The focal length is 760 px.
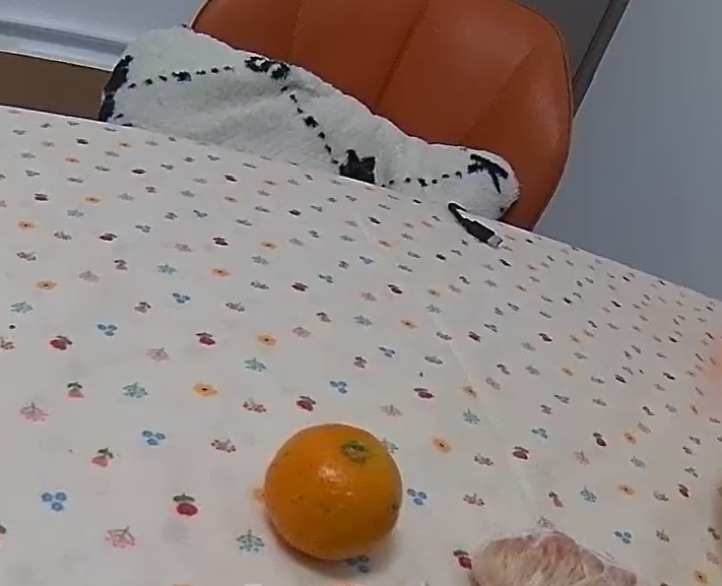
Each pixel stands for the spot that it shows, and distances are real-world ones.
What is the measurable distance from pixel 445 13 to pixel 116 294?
765mm

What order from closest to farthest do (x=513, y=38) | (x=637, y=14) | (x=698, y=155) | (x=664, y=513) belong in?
1. (x=664, y=513)
2. (x=513, y=38)
3. (x=698, y=155)
4. (x=637, y=14)

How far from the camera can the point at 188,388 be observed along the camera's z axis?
24.9 cm

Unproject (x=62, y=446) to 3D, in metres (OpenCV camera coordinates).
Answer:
(-0.087, 0.042, 0.204)

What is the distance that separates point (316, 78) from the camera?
83.6 centimetres

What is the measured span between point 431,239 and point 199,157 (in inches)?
5.82

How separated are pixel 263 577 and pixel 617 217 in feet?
5.088

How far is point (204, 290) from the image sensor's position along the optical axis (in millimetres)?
309

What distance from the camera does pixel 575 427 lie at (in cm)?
32.4

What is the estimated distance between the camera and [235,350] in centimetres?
27.9

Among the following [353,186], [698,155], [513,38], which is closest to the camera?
[353,186]

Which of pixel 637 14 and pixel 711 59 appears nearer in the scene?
pixel 711 59

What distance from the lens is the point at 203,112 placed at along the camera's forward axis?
2.575ft

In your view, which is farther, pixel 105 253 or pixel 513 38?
pixel 513 38

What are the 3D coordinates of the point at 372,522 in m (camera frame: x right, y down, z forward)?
(0.003, 0.061, 0.194)

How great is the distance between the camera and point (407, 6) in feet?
3.040

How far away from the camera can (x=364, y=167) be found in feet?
2.760

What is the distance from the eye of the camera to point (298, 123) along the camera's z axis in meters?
0.811

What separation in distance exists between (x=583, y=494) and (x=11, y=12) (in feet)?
5.158

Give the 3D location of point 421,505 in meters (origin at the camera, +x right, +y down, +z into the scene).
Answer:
(0.020, 0.069, 0.242)

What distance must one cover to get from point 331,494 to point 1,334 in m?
0.130

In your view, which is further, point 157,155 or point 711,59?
point 711,59

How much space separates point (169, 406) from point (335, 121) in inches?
25.12
